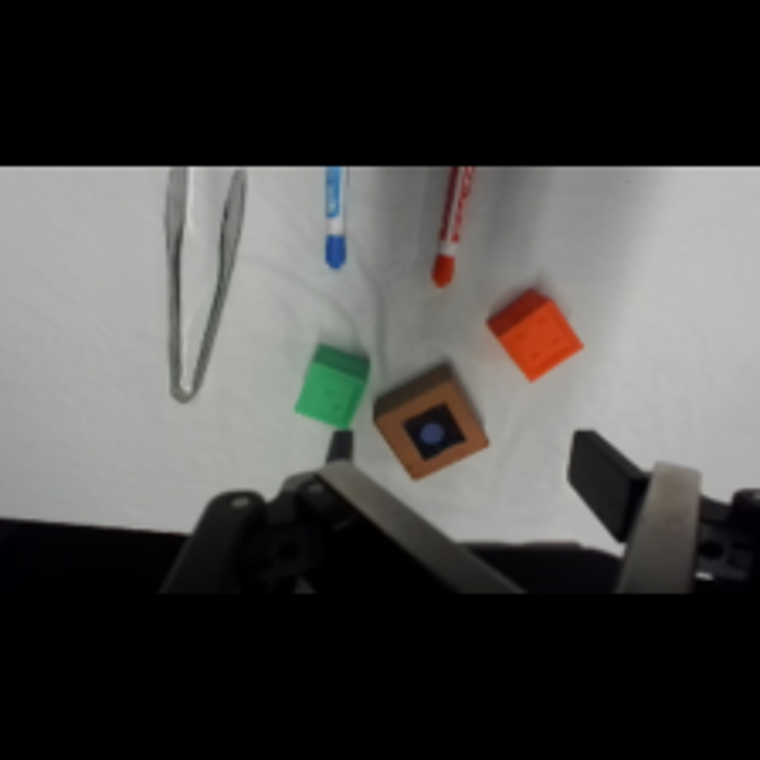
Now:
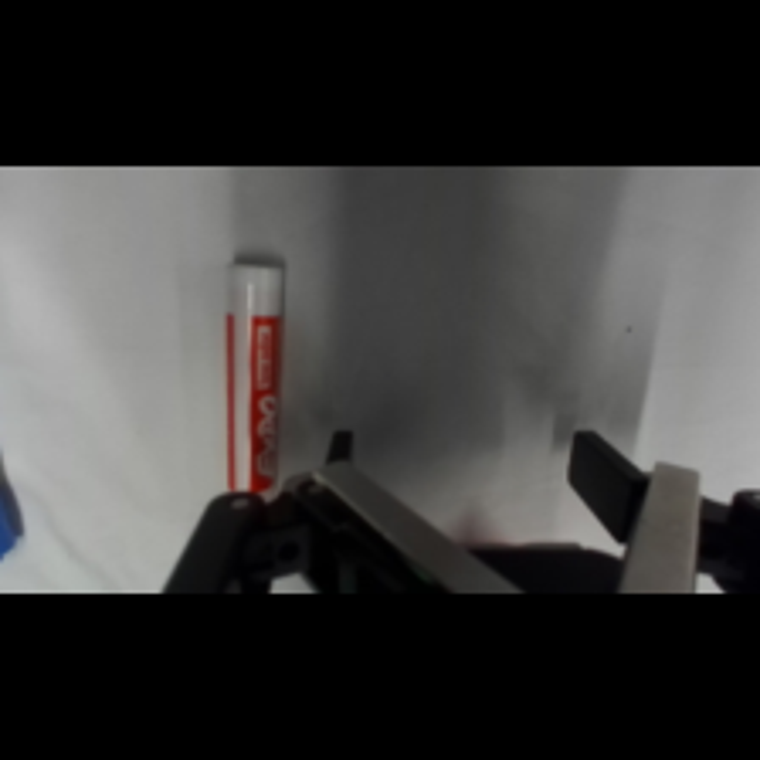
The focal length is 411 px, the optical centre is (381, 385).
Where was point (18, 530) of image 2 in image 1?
[344, 257]
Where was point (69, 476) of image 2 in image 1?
[368, 234]
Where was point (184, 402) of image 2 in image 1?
[420, 203]
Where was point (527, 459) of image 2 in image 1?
[564, 246]
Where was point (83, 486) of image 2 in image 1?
[372, 239]
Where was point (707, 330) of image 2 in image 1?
[657, 187]
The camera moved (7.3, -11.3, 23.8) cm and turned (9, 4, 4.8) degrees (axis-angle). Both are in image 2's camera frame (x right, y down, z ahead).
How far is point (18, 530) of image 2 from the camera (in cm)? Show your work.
In image 1: (344, 257)
Lens distortion: small
Corrected for the turn = (344, 257) rotated by (-9, -4, -4.8) degrees = (309, 329)
Disparity in x = 309 - 18 = 291 px
Pixels from centre = 309 - 381 = -72 px
Depth = (focal length * move right - pixels from centre * move ahead) / disparity = (411 * 7.3 - (-72) * 23.8) / 291 = (3000.3 - (-1713.6)) / 291 = 4713.9 / 291 = 16.2 cm
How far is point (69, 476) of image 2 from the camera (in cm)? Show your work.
In image 1: (368, 234)
Lens distortion: small
Corrected for the turn = (368, 234) rotated by (-9, -4, -4.8) degrees = (331, 306)
Disparity in x = 331 - 69 = 262 px
Pixels from centre = 331 - 381 = -50 px
Depth = (focal length * move right - pixels from centre * move ahead) / disparity = (411 * 7.3 - (-50) * 23.8) / 262 = (3000.3 - (-1190)) / 262 = 4190.3 / 262 = 16.0 cm
